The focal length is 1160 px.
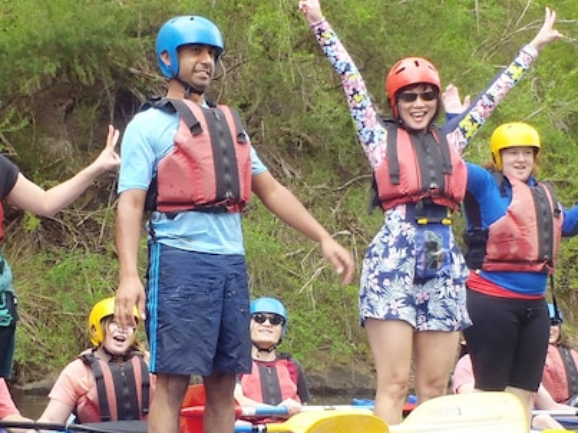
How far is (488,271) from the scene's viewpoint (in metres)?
5.42

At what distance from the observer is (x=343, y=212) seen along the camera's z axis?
43.4 feet

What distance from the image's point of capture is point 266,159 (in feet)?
44.5

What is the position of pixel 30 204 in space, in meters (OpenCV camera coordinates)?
(-1.01, -0.05, 4.52)

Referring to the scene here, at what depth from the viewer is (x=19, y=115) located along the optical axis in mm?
12713

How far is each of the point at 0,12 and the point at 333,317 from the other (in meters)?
4.78

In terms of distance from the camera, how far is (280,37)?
12.6 metres

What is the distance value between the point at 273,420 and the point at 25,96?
7506 millimetres

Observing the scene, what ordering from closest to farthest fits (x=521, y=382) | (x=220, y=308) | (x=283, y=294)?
1. (x=220, y=308)
2. (x=521, y=382)
3. (x=283, y=294)

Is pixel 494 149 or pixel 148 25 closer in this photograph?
pixel 494 149

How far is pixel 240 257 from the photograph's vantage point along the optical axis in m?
4.49

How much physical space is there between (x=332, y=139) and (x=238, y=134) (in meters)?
8.73

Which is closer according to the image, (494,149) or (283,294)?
(494,149)

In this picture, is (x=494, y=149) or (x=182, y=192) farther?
(x=494, y=149)

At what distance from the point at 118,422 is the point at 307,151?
8.53 m

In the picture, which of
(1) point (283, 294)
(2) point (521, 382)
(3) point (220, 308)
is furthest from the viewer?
(1) point (283, 294)

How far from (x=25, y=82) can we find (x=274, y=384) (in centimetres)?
652

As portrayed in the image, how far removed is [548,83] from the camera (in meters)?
13.7

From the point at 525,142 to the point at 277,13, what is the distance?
275 inches

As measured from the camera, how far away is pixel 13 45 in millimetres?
11952

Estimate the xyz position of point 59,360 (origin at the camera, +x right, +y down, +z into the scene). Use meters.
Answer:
(-2.29, 1.44, 11.47)

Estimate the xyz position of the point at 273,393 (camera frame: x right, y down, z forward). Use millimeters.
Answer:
(-94, 1041, 6818)

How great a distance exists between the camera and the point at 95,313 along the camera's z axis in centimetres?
604
